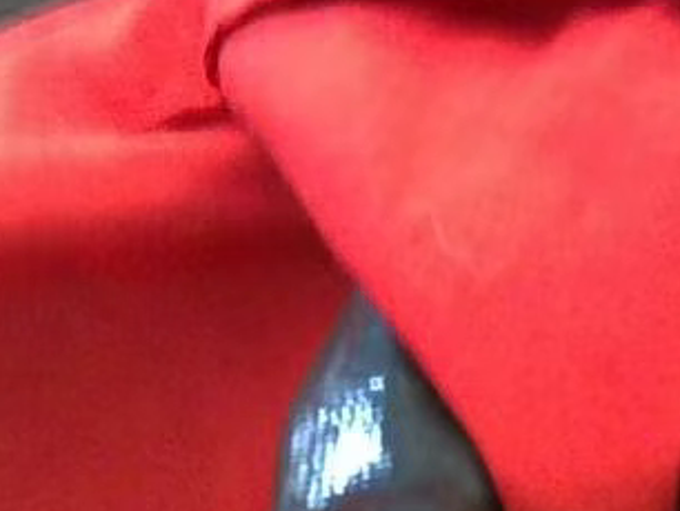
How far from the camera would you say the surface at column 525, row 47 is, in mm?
71 millimetres, roughly.
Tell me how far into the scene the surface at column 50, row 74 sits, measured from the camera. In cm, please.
About 10.9 centimetres.
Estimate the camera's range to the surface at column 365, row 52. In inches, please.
Maybe 2.8 inches.
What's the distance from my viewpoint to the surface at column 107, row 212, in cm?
It's about 8.8 centimetres away.
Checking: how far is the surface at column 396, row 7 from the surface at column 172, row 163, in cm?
I'd say 2.8 centimetres.
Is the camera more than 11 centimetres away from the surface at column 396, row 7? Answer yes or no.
no
